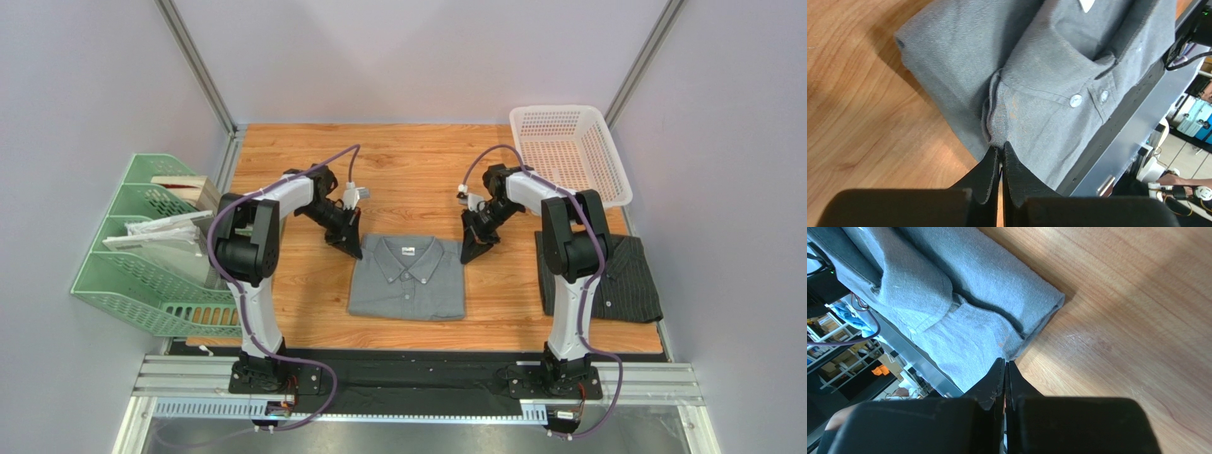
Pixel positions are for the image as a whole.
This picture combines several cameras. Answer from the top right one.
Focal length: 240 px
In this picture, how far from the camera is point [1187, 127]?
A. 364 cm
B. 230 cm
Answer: A.
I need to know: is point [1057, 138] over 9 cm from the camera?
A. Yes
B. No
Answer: A.
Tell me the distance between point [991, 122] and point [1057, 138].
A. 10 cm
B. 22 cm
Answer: A.
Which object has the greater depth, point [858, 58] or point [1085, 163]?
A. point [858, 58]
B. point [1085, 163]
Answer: B.
